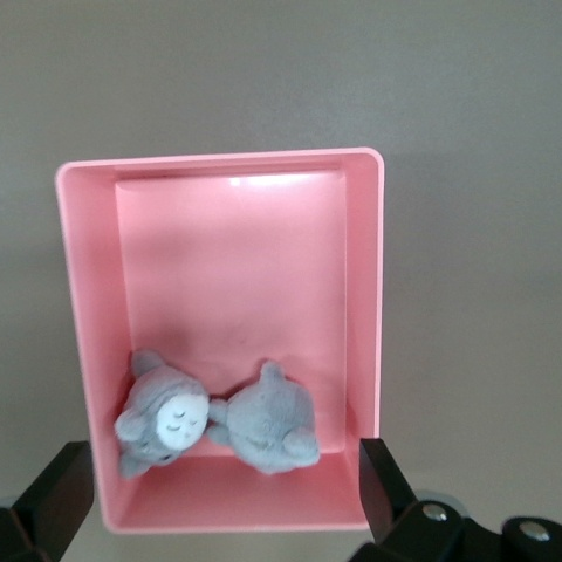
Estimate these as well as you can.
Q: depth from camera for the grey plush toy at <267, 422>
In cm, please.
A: 40.8 cm.
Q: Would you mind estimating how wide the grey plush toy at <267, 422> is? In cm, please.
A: 8.6 cm.
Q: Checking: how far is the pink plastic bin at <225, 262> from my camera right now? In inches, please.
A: 17.3 in.
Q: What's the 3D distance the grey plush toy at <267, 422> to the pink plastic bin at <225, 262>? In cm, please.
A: 15.3 cm.
